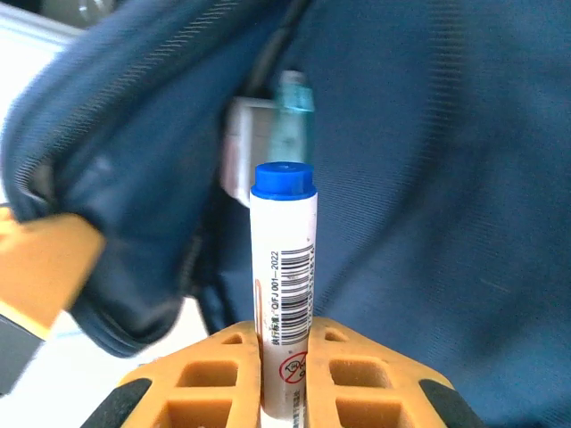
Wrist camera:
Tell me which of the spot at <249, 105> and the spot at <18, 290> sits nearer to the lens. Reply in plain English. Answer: Depth-wise, of the spot at <249, 105> and the spot at <18, 290>, the nearer is the spot at <18, 290>.
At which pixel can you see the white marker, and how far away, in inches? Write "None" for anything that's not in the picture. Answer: <283, 259>, 2.8in
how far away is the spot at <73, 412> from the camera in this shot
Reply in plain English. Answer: The spot at <73, 412> is at a depth of 25.0in.
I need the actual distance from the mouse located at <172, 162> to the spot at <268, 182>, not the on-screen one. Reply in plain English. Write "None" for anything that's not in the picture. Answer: None
